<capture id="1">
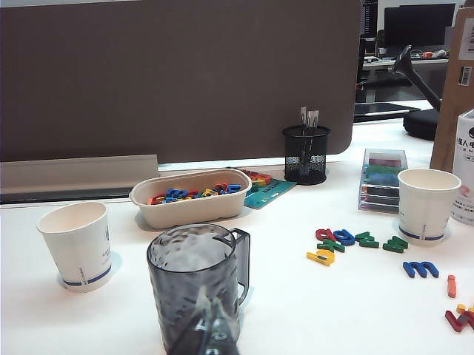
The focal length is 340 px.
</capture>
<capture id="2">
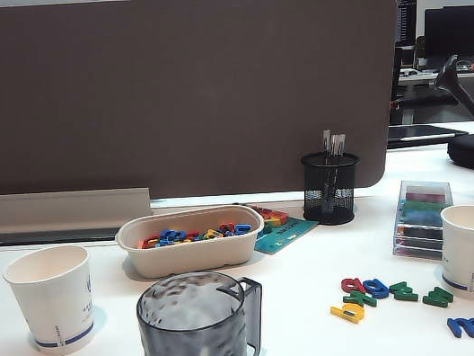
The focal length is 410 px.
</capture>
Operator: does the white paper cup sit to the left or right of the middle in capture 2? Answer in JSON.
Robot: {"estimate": "left"}
